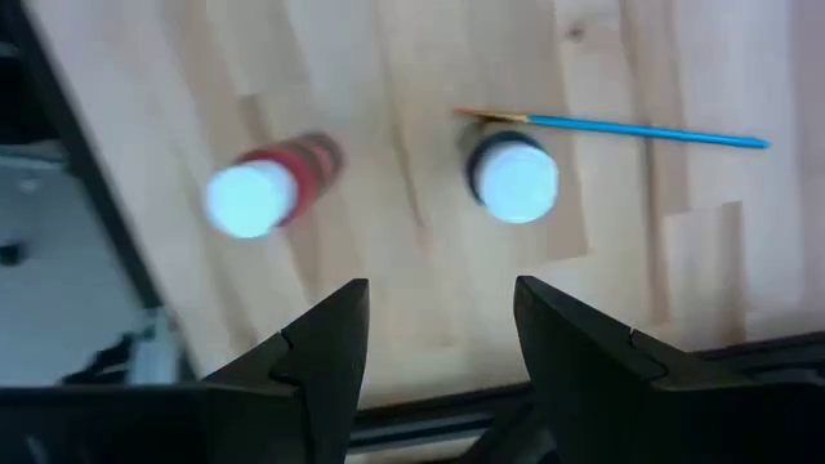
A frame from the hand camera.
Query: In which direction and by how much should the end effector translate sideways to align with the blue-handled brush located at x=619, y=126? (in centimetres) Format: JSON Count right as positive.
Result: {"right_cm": 10.3}
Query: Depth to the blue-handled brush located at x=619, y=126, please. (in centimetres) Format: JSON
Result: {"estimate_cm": 22.6}
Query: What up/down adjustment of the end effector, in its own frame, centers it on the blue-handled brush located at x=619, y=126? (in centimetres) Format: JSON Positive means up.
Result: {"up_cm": 2.8}
